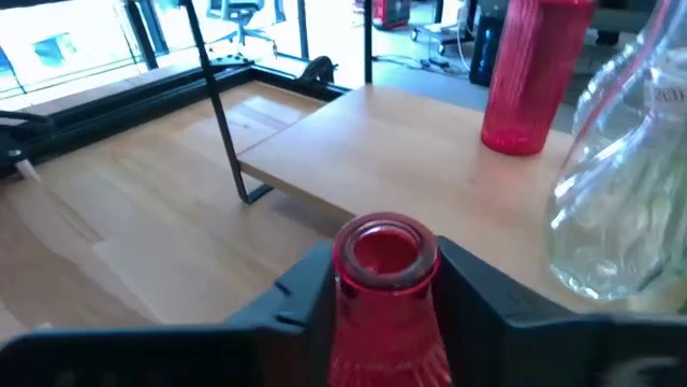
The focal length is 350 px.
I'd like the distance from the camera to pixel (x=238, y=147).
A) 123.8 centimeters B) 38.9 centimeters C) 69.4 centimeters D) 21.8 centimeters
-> B) 38.9 centimeters
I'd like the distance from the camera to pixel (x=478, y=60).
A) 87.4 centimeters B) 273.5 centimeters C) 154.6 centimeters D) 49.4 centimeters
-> B) 273.5 centimeters
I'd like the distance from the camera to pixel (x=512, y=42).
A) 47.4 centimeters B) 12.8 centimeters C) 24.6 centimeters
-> C) 24.6 centimeters
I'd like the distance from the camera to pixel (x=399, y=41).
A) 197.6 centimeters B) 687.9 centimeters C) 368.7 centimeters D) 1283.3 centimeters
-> C) 368.7 centimeters
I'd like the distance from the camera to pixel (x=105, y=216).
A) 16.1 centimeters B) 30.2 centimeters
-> B) 30.2 centimeters
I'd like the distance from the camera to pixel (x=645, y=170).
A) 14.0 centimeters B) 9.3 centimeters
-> A) 14.0 centimeters
